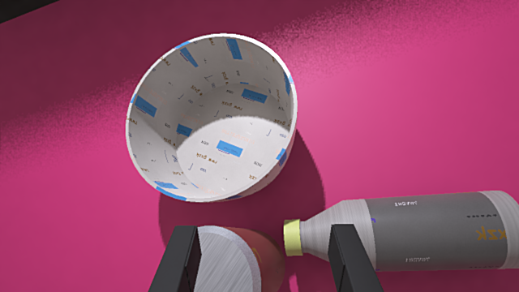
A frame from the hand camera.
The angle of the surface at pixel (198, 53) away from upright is 6 deg.
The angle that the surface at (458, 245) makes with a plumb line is 69 deg.
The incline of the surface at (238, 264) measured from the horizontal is 0 deg.
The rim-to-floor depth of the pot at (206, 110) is 7 cm.
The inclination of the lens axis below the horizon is 69 deg.
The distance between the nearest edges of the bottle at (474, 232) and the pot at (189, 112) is 4 cm.
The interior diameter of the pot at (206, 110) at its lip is 15 cm.
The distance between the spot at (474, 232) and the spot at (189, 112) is 29 cm.
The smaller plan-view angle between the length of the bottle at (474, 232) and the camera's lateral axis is 2 deg.
